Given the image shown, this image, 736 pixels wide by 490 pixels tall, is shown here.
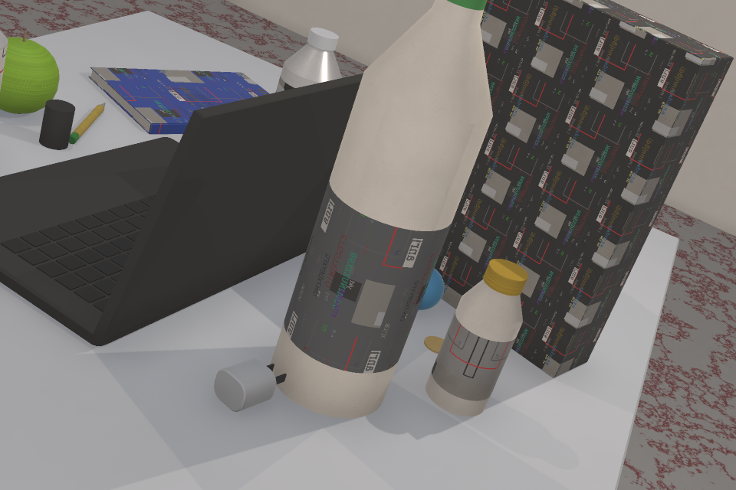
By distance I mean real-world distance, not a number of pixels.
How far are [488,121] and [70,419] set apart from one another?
32.2 cm

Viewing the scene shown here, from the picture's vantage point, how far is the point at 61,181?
892 mm

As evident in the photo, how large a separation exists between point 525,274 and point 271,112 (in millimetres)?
220

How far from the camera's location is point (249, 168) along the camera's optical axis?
0.723 m

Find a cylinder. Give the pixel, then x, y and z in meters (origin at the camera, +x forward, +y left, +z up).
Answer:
(57,124), at (0.956, 0.285, 0.111)

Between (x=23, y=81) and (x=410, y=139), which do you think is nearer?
(x=410, y=139)

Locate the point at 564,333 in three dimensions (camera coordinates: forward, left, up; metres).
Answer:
(0.864, -0.163, -0.073)

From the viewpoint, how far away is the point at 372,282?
27.01 inches

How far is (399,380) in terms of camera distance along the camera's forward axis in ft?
2.633

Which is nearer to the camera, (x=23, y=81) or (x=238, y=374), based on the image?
(x=238, y=374)

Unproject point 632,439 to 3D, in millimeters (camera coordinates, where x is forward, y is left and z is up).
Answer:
(2531, -640, -471)

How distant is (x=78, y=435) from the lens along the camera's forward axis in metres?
0.639

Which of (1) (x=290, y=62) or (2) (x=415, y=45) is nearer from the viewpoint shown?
(2) (x=415, y=45)

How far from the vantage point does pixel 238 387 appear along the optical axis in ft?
2.287

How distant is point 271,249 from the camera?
86.3 centimetres

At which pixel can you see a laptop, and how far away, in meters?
[195, 220], 0.709 meters

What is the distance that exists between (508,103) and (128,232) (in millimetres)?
330

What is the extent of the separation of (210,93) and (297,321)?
0.527 m

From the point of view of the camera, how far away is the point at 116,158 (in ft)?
3.162
